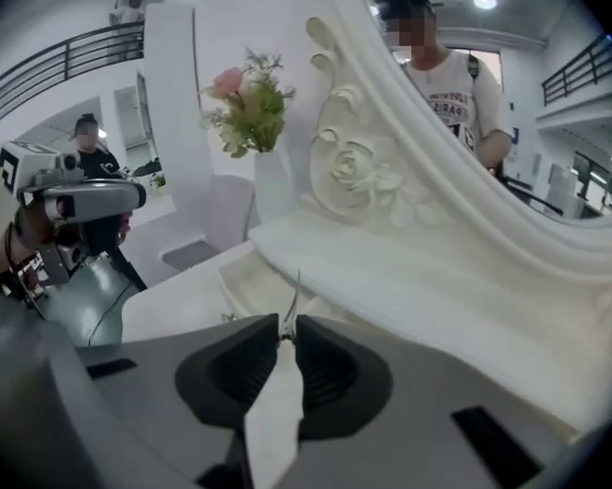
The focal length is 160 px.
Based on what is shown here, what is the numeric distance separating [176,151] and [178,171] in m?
0.10

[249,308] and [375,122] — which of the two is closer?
[375,122]

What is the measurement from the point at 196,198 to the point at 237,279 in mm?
714

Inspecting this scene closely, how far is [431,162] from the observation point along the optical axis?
0.14 metres

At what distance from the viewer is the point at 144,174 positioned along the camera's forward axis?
1246mm

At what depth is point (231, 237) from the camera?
58.9 centimetres

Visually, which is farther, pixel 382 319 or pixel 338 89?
pixel 338 89

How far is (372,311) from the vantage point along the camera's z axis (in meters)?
0.14

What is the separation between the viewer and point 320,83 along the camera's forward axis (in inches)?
7.89

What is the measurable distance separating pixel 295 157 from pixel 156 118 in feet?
2.42

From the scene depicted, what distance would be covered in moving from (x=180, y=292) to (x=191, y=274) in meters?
0.05

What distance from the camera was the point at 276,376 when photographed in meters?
0.16

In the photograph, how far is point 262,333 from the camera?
0.286 ft

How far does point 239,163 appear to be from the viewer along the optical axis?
0.51 meters

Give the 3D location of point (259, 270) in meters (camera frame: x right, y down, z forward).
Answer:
(-0.080, 0.045, 0.276)

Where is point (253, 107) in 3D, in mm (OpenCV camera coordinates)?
(-73, -201, 190)

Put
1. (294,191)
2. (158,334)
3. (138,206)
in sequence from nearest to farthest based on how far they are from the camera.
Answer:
(138,206)
(158,334)
(294,191)

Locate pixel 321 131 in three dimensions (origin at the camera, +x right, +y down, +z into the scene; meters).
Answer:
(0.027, -0.170, 0.217)

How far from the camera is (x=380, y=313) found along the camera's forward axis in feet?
0.46

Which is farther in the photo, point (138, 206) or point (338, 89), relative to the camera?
point (338, 89)

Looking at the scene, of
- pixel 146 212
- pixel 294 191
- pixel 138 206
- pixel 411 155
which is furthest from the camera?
pixel 146 212

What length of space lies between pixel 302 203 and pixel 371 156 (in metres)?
0.17

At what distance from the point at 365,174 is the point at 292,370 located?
25.5 cm
